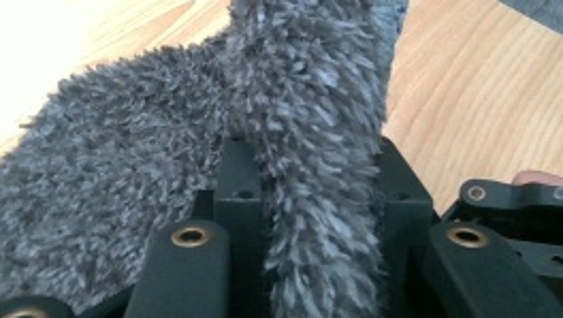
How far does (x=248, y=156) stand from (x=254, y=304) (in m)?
0.029

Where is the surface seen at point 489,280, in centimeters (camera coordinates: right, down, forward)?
(2.9, 1.7, 6.5)

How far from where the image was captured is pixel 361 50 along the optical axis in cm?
9.4

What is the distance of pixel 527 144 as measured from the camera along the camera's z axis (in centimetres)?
26.3

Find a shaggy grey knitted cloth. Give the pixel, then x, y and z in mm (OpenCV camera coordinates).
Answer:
[293,131], at (2, -5, 89)

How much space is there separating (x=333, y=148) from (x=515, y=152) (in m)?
0.210

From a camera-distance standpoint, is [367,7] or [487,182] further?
[487,182]

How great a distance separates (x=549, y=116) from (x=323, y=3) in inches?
9.26

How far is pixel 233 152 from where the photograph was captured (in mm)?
96

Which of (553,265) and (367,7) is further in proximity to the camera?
(553,265)

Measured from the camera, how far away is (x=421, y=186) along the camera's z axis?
8.6 cm

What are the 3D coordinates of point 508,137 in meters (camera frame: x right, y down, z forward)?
(0.129, -0.012, 0.265)

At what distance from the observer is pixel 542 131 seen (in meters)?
0.269

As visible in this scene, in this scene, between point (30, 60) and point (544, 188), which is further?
point (30, 60)

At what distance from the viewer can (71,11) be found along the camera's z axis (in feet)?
0.968

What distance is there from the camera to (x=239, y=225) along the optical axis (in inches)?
3.22

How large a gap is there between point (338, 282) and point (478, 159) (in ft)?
0.672

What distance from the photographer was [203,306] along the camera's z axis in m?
0.060
